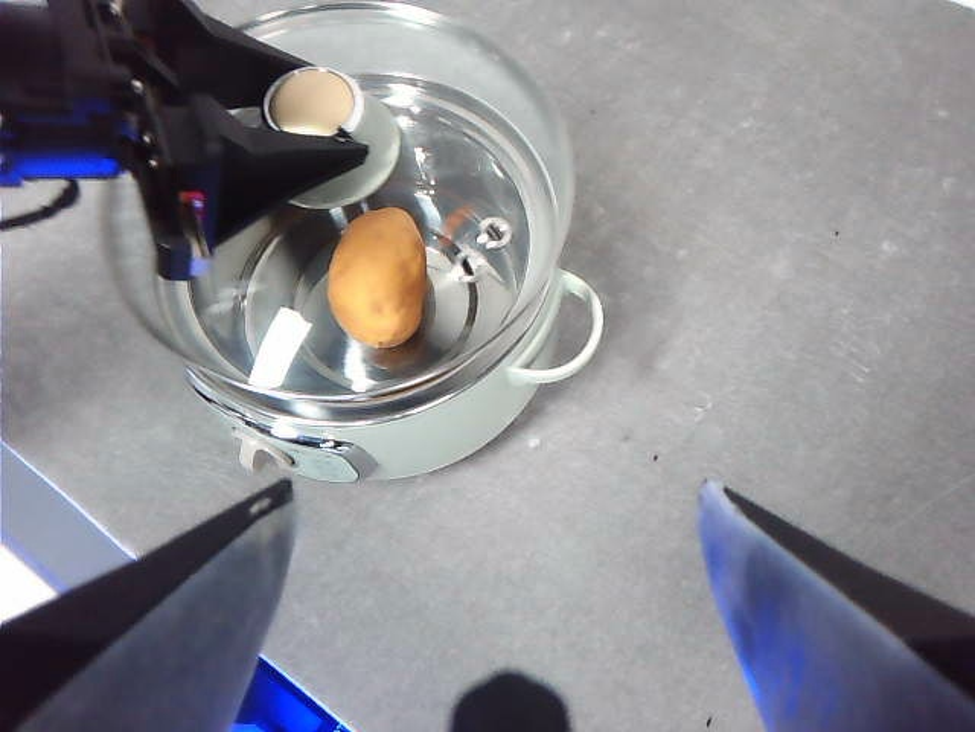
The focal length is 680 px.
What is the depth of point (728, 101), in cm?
59.5
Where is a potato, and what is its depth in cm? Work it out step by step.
Pixel: (377, 270)
Edge pixels: (377, 209), (377, 346)
Apparent size = 346 - 209 = 137 px
Real size ~ 9.0 cm
Distance = focal length * real size / apparent size = 680 * 9.0 / 137 = 44.7 cm
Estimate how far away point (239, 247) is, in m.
0.46
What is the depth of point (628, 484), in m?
0.48
